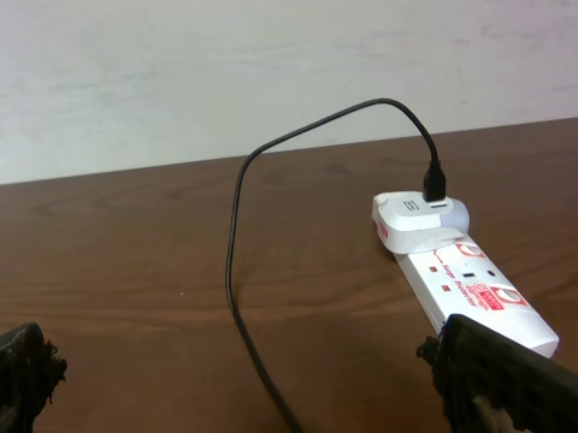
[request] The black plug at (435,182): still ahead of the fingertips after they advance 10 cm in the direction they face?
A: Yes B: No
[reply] A
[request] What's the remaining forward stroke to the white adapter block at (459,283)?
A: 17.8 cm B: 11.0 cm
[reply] A
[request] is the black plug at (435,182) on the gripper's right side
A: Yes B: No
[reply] A
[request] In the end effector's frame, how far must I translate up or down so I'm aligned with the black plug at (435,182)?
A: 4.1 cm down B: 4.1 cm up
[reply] A
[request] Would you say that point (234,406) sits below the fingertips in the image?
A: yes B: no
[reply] A
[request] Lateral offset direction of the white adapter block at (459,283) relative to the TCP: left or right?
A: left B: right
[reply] B
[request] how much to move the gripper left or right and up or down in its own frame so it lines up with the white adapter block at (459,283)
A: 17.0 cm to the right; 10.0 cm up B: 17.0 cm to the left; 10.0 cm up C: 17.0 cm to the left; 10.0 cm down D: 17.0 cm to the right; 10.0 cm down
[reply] D
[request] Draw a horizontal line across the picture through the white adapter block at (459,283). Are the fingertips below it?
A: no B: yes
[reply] B
